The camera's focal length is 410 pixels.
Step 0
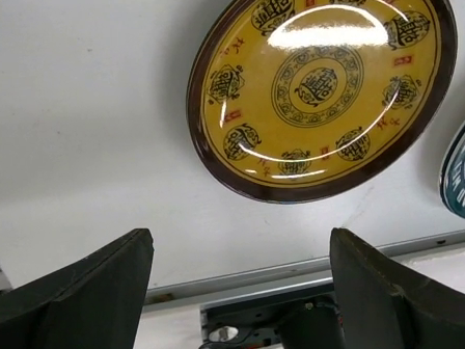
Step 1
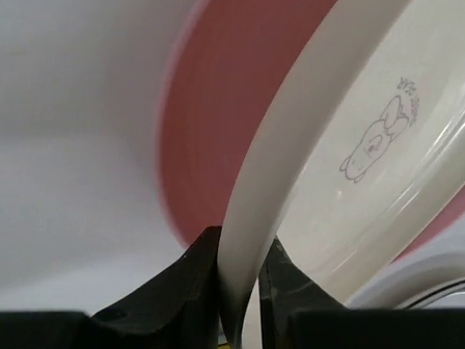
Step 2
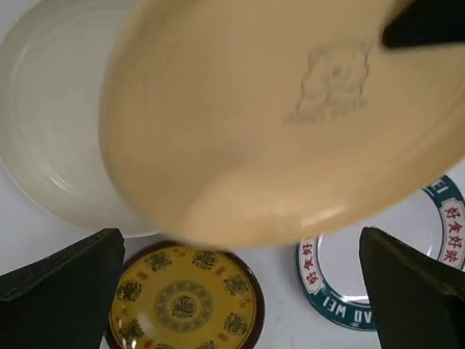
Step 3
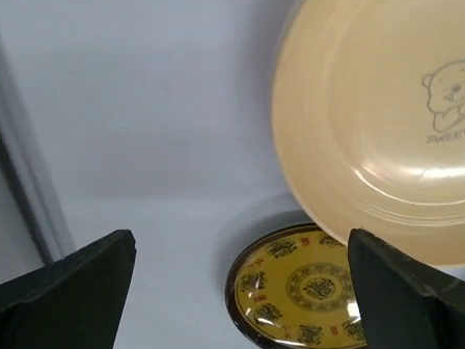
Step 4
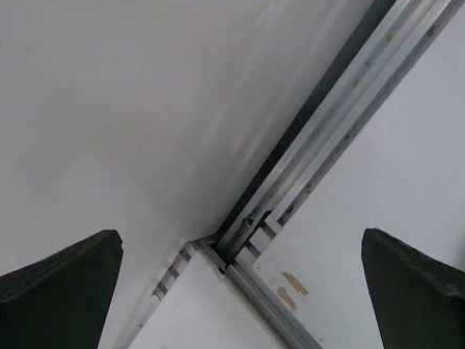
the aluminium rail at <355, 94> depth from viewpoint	14 inches.
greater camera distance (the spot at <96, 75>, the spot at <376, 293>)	The spot at <96, 75>.
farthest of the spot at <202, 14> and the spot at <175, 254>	The spot at <175, 254>.
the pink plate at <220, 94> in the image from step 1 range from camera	6 inches.
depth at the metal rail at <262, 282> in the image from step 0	15 inches.
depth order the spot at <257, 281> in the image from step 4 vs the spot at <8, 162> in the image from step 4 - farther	The spot at <257, 281> in the image from step 4.
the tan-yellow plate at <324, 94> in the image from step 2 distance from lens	7 inches.
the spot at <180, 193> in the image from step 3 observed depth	12 inches.
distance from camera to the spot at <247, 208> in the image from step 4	18 inches.
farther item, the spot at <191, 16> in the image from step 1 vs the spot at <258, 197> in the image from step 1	The spot at <191, 16> in the image from step 1.
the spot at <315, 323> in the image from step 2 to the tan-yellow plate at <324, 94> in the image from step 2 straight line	12 inches.
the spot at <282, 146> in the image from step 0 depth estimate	10 inches.
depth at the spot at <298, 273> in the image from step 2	15 inches.
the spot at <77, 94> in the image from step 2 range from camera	13 inches.
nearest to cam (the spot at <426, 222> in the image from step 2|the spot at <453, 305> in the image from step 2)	The spot at <453, 305> in the image from step 2.
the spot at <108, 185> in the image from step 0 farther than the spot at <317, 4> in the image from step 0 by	2 inches.
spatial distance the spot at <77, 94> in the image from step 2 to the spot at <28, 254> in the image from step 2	6 inches.
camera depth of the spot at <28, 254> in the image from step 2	15 inches.
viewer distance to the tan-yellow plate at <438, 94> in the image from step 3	9 inches.
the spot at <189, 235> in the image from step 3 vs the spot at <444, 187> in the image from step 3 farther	The spot at <189, 235> in the image from step 3.
